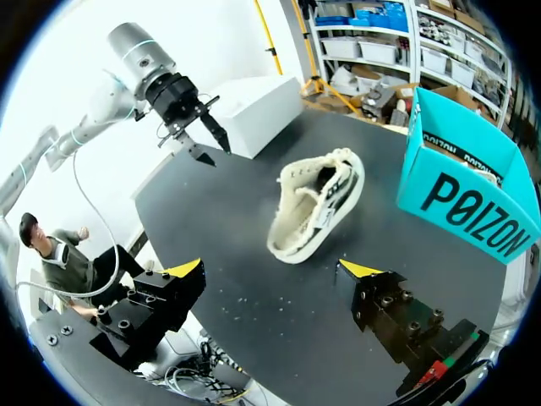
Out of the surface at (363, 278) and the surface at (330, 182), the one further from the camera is the surface at (330, 182).
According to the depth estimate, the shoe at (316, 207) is 26.1 centimeters from the camera.
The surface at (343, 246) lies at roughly 28.7 centimeters from the camera.
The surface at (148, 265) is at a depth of 127.4 centimeters.
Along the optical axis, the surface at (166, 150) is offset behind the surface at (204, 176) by 80.3 centimeters.
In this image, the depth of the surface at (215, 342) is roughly 24.2 centimeters.
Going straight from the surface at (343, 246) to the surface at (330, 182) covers 11.7 centimeters.
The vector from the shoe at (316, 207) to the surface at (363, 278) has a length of 18.6 centimeters.
